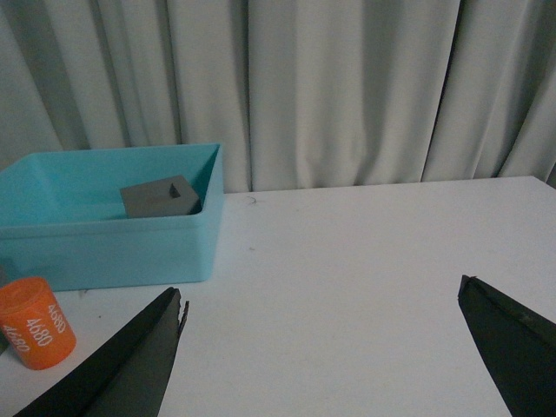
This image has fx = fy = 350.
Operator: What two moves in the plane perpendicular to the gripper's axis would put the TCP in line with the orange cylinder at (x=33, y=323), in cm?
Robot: 22.7 centimeters to the left / 16.9 centimeters down
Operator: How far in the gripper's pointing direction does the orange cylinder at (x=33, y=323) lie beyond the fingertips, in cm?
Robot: 13.8 centimeters
